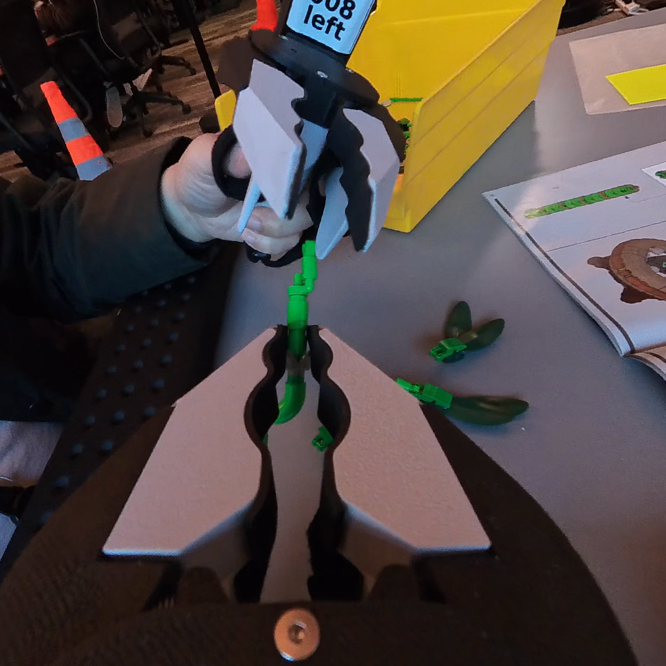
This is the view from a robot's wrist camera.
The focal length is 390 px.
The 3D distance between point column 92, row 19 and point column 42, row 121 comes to 1.1 m.
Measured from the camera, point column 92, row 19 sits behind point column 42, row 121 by 0.6 m.
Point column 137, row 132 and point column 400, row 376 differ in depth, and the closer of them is point column 400, row 376.
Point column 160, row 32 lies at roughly 3.6 m from the camera.
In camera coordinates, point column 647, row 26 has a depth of 0.5 m.
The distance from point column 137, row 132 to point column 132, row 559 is 3.8 m.
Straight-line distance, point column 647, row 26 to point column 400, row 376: 0.6 m.
